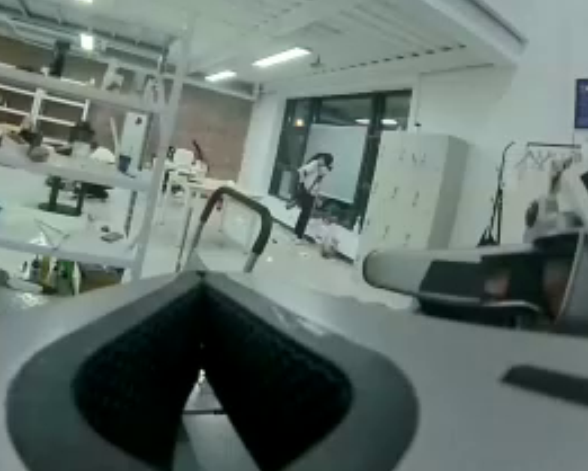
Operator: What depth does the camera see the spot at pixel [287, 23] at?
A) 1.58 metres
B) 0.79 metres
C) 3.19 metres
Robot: C
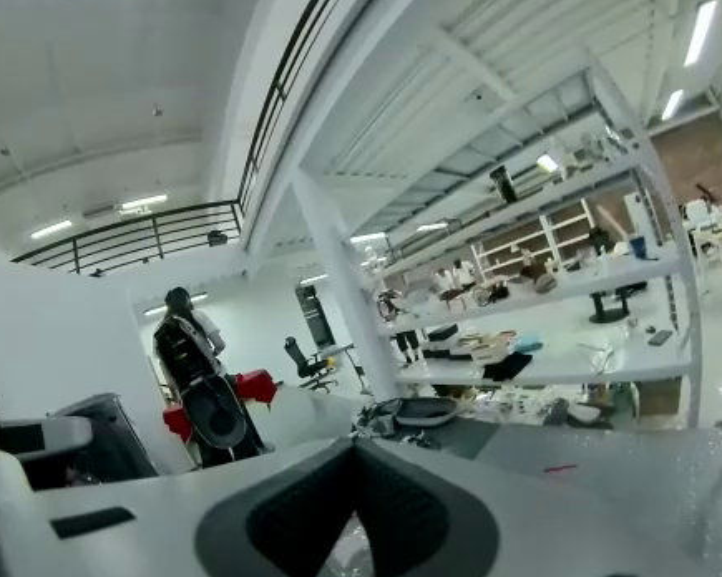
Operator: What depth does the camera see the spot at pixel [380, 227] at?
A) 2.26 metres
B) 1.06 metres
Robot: A
